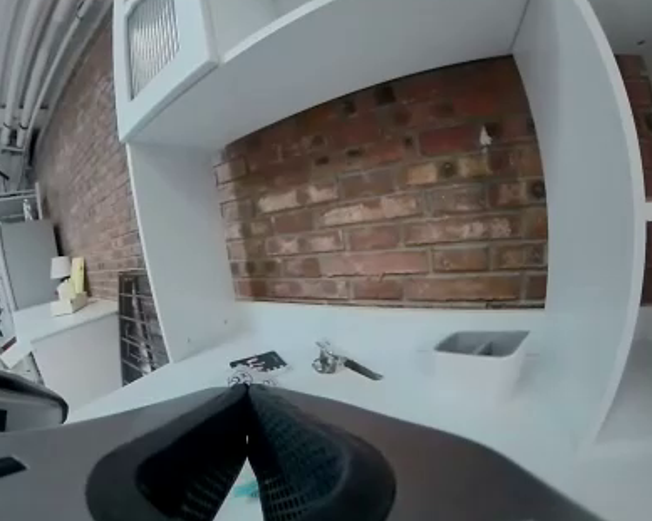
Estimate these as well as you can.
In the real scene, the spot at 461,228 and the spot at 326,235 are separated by 29.2 centimeters, point to point.
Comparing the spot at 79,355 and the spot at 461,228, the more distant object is the spot at 79,355.
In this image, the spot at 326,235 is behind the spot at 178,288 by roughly 11.3 centimeters.
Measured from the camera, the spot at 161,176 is 46.9 centimeters away.
